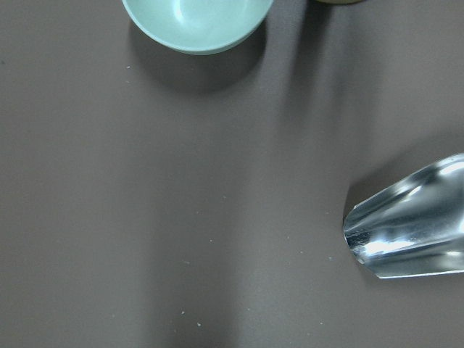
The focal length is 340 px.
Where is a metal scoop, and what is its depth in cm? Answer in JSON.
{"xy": [409, 232], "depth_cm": 30.1}
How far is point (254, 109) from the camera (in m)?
0.322
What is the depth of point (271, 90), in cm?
32.1
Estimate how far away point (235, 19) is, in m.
0.315
